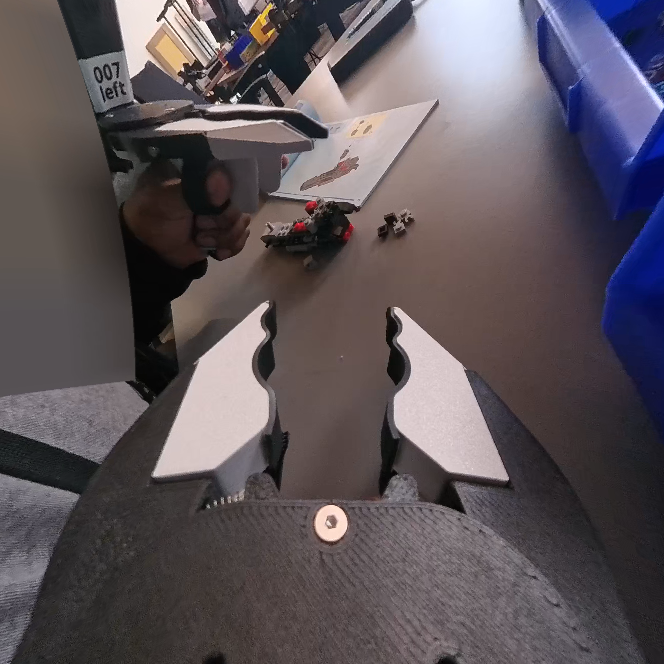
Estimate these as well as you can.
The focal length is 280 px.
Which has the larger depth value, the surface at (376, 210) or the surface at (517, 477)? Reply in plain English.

Between the surface at (376, 210) and the surface at (517, 477), the object deeper in the scene is the surface at (376, 210).

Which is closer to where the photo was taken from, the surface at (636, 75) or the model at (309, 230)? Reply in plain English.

Depth-wise, of the surface at (636, 75) and the model at (309, 230), the nearer is the surface at (636, 75).

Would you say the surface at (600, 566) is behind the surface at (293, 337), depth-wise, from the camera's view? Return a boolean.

False

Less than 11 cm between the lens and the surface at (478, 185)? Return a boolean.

False

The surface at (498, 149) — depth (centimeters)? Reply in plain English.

The surface at (498, 149) sits 19.3 cm from the camera.

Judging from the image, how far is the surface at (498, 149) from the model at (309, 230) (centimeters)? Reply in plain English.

The actual distance between the surface at (498, 149) and the model at (309, 230) is close to 14.9 cm.

